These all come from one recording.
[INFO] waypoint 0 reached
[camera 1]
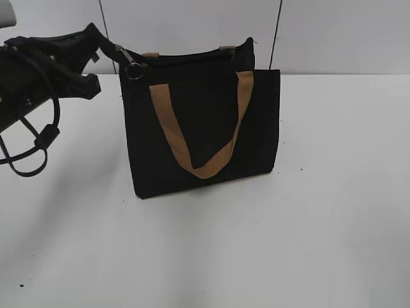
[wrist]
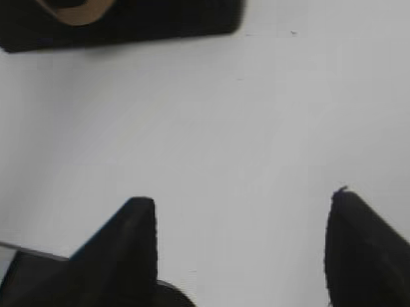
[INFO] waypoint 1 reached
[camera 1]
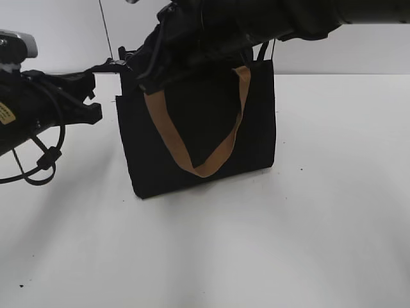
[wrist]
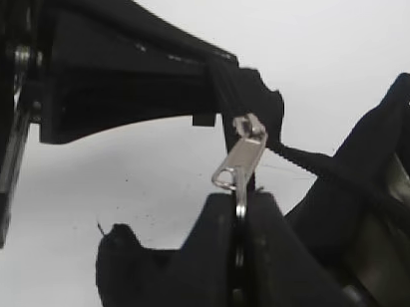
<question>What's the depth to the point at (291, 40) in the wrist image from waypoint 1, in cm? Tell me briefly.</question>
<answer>Around 44.6 cm.</answer>
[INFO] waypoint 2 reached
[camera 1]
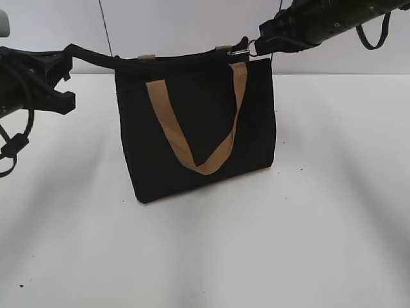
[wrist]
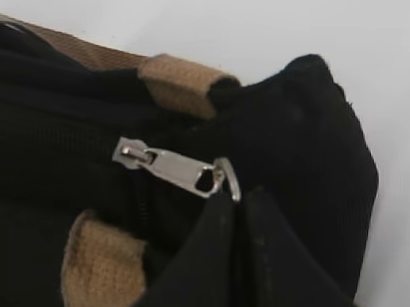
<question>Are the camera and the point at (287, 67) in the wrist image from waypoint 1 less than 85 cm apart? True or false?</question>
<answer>True</answer>
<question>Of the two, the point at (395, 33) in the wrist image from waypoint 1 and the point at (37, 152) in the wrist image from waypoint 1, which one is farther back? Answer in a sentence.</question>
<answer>The point at (395, 33) in the wrist image from waypoint 1 is more distant.</answer>
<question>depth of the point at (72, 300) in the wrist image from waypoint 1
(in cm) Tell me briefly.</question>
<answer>Roughly 33.3 cm from the viewpoint.</answer>
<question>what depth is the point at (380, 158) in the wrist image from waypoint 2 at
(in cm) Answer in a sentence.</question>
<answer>I'd estimate 32.0 cm.</answer>
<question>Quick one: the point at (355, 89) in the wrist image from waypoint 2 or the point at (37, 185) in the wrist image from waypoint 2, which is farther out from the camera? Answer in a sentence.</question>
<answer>The farther one is the point at (355, 89) in the wrist image from waypoint 2.</answer>
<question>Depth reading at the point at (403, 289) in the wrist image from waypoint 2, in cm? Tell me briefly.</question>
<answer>Maybe 29.2 cm.</answer>
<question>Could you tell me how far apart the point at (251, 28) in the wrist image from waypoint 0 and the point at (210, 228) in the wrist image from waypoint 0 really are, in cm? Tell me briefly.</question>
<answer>Around 19.5 cm.</answer>
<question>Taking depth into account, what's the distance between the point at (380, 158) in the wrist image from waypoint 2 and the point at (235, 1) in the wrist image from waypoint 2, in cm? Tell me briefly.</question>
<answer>~17.3 cm</answer>
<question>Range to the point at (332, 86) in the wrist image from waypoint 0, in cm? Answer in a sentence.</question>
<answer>The point at (332, 86) in the wrist image from waypoint 0 sits about 40.7 cm away.</answer>
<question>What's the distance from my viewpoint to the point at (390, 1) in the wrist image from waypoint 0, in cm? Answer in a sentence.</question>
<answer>Its depth is about 43.2 cm.</answer>
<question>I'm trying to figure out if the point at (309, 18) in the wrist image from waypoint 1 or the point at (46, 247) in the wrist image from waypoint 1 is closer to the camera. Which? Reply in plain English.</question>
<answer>Should be the point at (46, 247) in the wrist image from waypoint 1.</answer>
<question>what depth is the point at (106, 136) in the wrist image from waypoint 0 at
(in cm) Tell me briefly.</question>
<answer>Roughly 43.5 cm from the viewpoint.</answer>
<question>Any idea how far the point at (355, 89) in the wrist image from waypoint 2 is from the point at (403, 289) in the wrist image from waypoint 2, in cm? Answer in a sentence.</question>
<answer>I get 13.7 cm.</answer>
